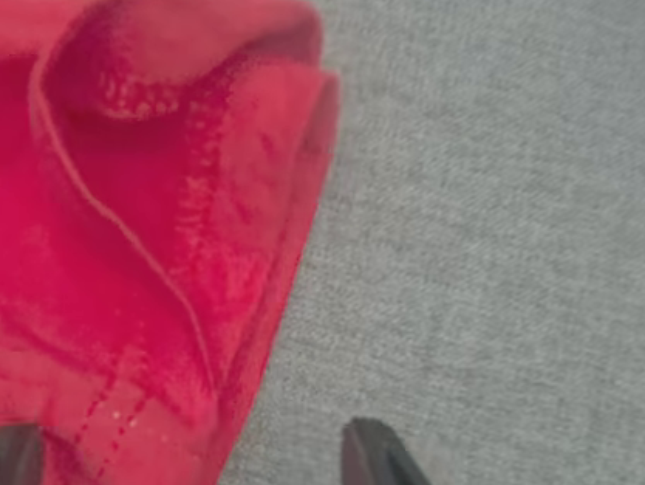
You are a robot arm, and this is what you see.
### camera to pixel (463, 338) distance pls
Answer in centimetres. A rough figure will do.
The range from the camera to pixel (463, 338) is 13 centimetres.

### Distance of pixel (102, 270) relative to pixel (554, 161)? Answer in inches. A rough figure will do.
Straight-line distance, pixel (554, 161) to pixel (102, 270): 3 inches.

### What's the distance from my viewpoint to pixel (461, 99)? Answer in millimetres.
Along the camera's viewing axis, pixel (461, 99) is 141 millimetres out.

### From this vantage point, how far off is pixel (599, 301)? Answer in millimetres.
From where the picture was taken, pixel (599, 301) is about 139 millimetres away.

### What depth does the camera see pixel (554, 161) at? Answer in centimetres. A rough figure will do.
The camera is separated from pixel (554, 161) by 14 centimetres.

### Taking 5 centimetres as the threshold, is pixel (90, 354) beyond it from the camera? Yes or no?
yes

